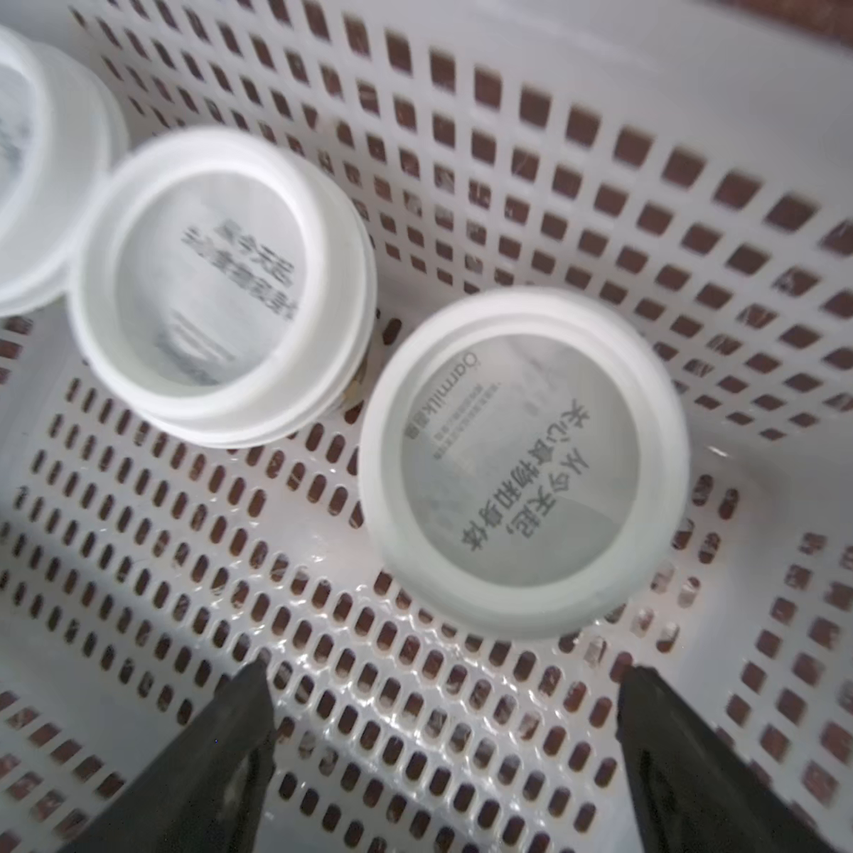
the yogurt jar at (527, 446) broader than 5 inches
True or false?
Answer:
false
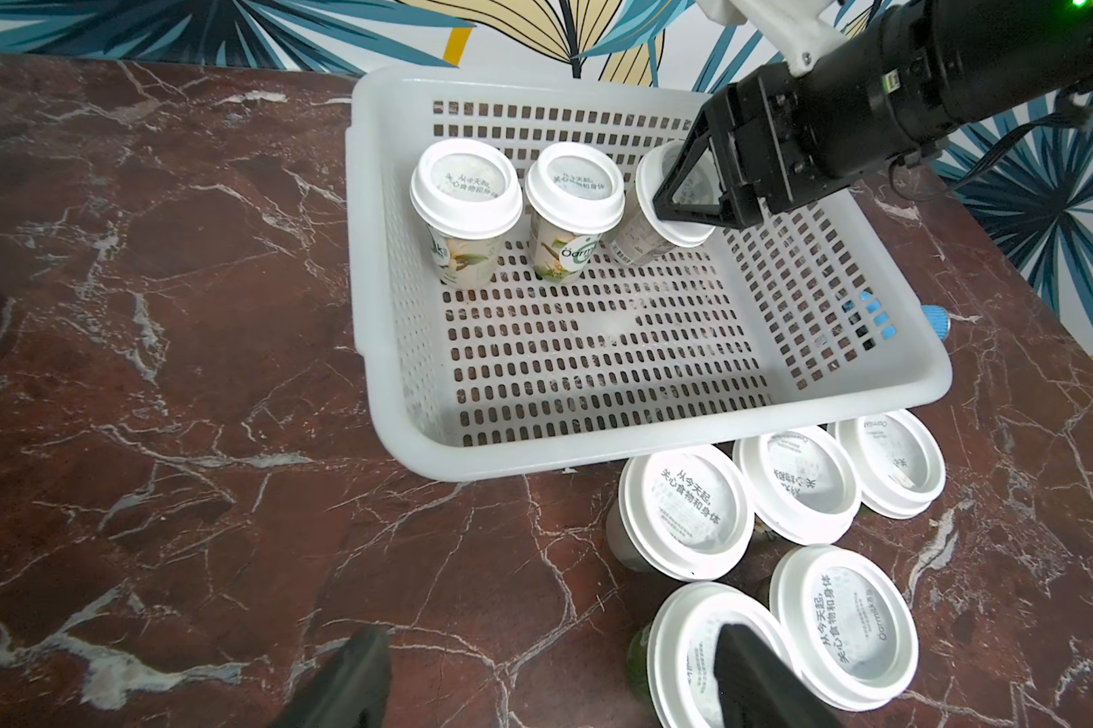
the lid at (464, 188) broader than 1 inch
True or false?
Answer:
true
